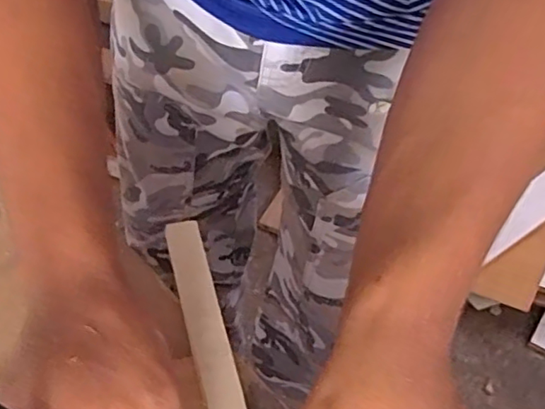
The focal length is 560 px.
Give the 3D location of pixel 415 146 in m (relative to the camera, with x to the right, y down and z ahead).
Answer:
(0.061, -0.025, 0.272)

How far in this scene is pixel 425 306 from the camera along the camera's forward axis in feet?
0.75

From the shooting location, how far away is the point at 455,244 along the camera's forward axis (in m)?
0.24

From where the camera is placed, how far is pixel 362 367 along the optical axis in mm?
217

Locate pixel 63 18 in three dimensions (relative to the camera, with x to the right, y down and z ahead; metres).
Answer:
(-0.115, -0.100, 0.297)

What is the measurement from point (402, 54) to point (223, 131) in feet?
0.63

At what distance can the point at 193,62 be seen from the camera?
0.54 meters

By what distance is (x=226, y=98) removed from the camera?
21.87 inches

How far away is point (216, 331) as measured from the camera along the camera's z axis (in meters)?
0.31

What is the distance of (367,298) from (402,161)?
2.78 inches

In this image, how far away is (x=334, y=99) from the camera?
1.661ft

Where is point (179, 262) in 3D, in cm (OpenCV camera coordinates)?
(-5.9, 3.6, 34.0)

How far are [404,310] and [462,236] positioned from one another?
4.1 cm

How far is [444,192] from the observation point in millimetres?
255

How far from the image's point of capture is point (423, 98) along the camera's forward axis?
284mm
